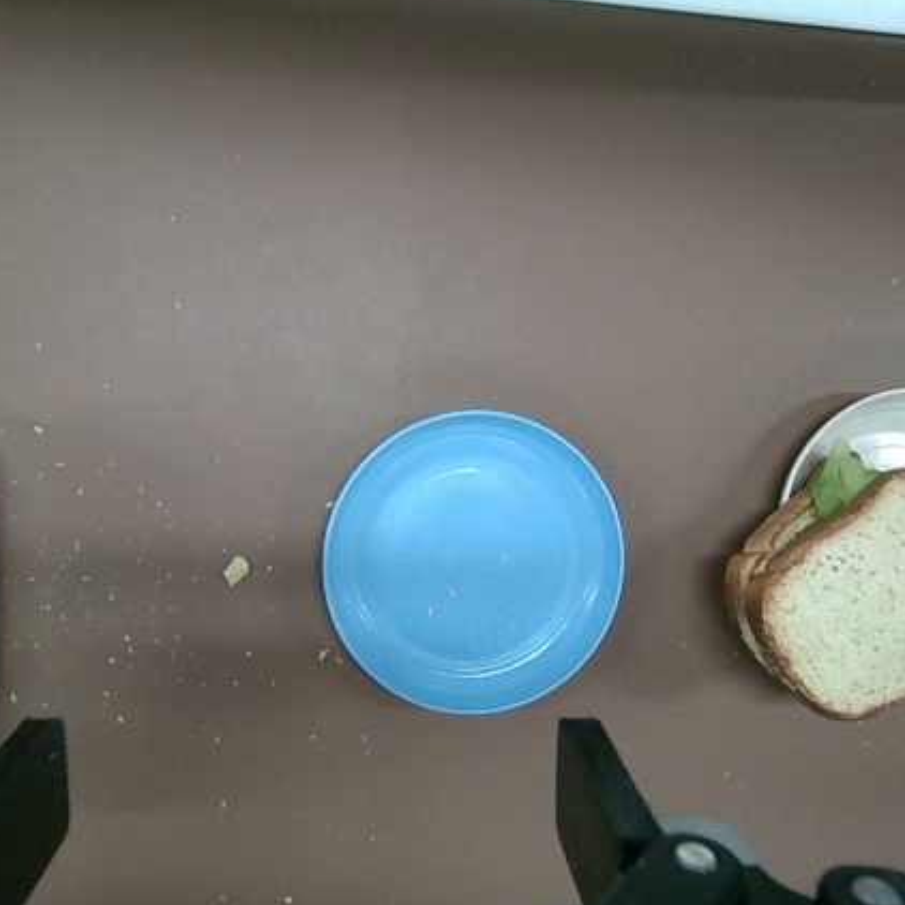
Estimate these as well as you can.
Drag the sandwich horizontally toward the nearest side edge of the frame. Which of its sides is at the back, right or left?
left
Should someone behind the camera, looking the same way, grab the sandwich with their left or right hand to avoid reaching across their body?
right
